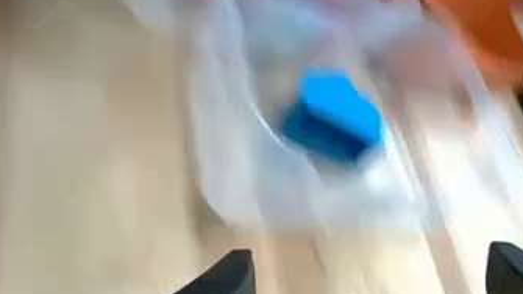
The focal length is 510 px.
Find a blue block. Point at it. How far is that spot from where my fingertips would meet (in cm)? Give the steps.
Where the fingertips would meet: pixel (364, 274), depth: about 10.9 cm
Blue block: pixel (331, 114), depth: about 31.6 cm
Ahead = object depth - fingertip depth = 31.6 - 10.9 = 20.7 cm
Right of the fingertips: about 0.0 cm
Down from the fingertips: about -6.4 cm
Total distance = sqrt(ahead^2 + right^2 + down^2) = sqrt(20.7^2 + 0.0^2 + (-6.4)^2) = 21.7 cm
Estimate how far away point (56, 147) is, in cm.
24.7
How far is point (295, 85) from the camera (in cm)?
36.9
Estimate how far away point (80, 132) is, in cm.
25.7
